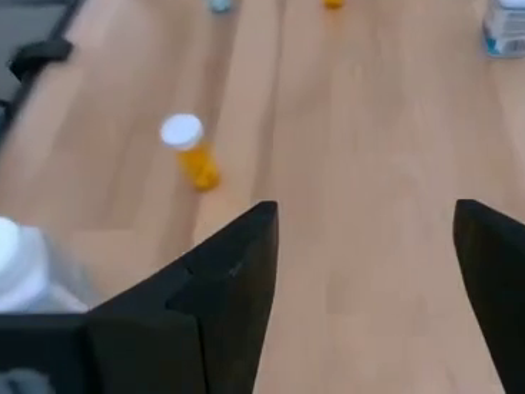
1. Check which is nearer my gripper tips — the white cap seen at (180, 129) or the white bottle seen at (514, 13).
white cap
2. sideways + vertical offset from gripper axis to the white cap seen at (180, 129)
left by 0.103 m; down by 0.046 m
